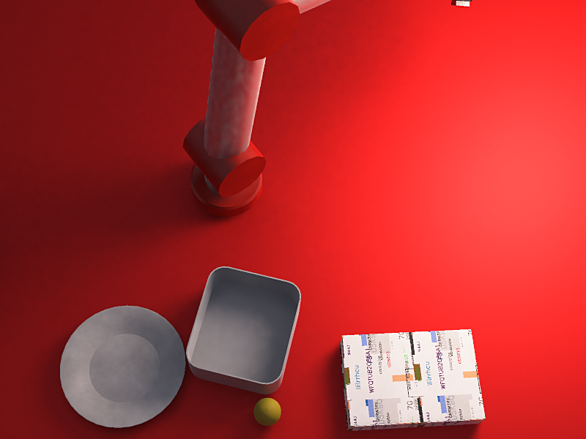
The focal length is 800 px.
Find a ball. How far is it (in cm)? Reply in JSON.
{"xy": [267, 411], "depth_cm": 123.7}
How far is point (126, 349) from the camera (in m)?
1.31
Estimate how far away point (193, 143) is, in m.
1.32
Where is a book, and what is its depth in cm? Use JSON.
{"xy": [410, 380], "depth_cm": 127.4}
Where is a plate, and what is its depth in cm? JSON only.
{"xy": [122, 366], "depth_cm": 129.7}
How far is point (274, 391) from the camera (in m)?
1.29
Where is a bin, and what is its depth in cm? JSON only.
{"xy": [244, 330], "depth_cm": 133.1}
